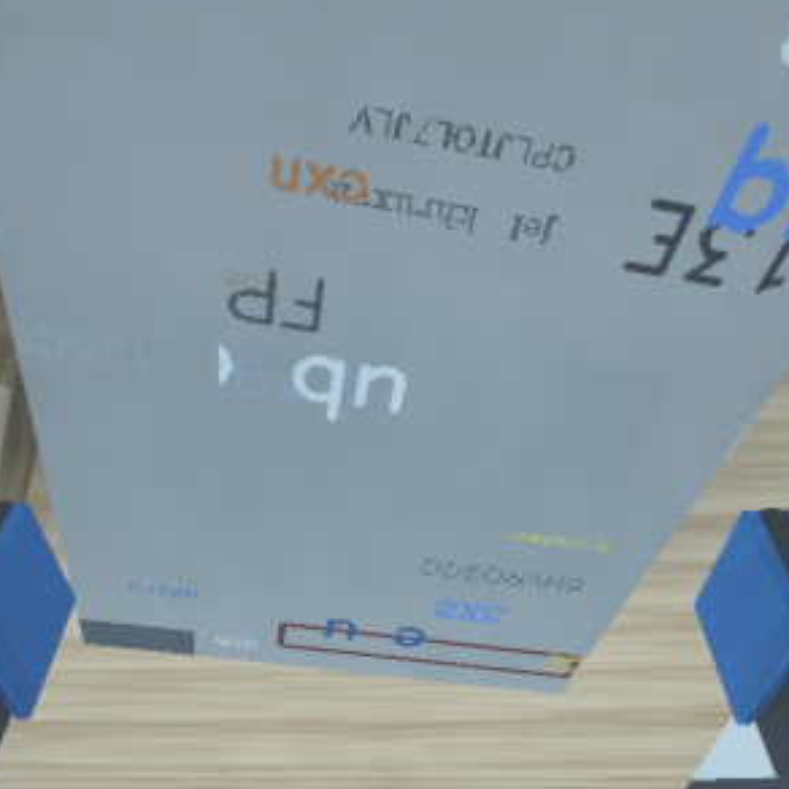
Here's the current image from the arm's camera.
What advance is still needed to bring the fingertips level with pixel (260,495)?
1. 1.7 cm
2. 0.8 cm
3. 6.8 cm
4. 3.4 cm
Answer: 4
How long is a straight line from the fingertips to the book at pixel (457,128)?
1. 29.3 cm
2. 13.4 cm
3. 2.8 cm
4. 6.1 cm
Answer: 4
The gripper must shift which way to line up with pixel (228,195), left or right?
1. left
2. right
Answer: 1
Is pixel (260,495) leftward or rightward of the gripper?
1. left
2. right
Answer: 1
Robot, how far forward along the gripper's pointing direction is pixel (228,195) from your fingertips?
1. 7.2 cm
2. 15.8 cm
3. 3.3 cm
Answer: 3
